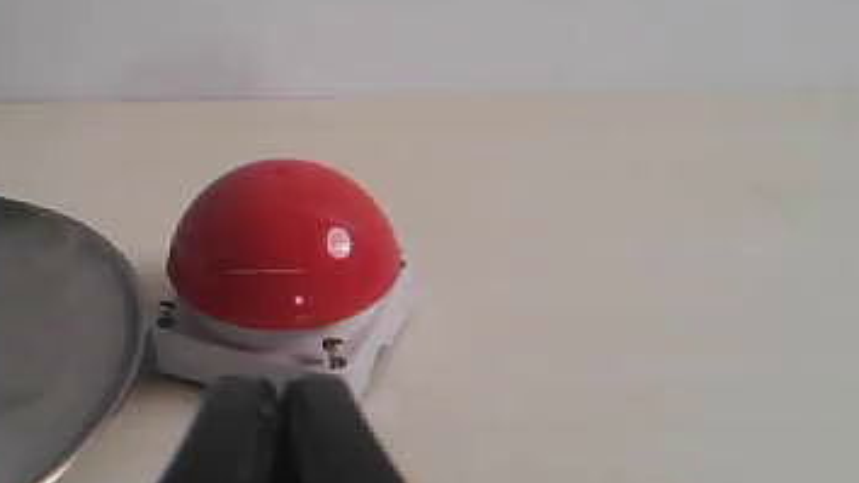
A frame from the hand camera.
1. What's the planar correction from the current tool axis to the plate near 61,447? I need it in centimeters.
Left by 7.3 cm, then down by 18.6 cm
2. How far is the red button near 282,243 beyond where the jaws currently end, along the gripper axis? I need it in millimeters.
307 mm
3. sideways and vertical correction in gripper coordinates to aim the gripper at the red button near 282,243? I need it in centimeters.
Right by 0.8 cm, then down by 12.4 cm
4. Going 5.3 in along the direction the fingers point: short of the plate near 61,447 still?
Yep
